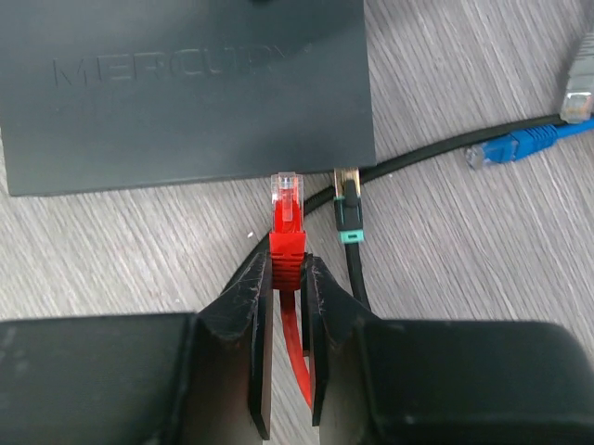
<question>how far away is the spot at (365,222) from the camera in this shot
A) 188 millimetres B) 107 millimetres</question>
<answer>A</answer>
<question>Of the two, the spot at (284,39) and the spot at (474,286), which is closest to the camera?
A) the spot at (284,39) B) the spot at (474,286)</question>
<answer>A</answer>
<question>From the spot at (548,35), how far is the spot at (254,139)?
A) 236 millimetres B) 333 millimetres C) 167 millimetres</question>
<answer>C</answer>
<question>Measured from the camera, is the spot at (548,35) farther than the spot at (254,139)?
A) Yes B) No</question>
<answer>A</answer>
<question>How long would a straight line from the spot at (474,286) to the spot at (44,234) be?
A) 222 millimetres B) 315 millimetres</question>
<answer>A</answer>
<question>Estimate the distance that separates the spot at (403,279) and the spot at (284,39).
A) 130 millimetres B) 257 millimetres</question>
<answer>A</answer>
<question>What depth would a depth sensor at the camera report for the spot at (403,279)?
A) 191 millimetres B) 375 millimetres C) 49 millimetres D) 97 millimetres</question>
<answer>A</answer>
